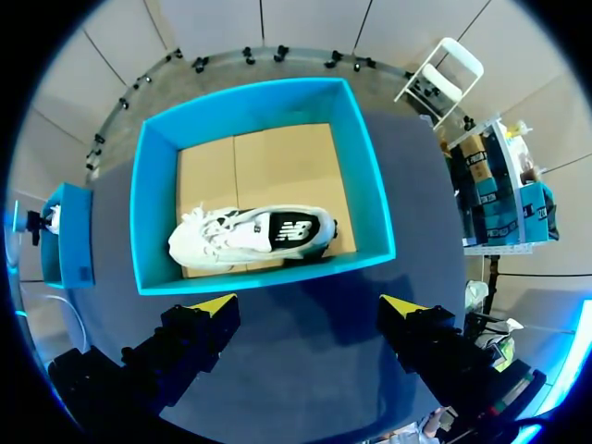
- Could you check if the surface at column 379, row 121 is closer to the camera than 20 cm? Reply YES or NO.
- NO
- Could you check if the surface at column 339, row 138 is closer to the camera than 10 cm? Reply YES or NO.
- NO
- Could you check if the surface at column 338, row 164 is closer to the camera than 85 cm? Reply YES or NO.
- YES
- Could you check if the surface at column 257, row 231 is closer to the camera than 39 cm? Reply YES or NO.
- YES
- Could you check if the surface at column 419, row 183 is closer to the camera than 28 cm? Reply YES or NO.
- NO
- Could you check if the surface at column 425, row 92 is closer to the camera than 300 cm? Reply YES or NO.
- YES
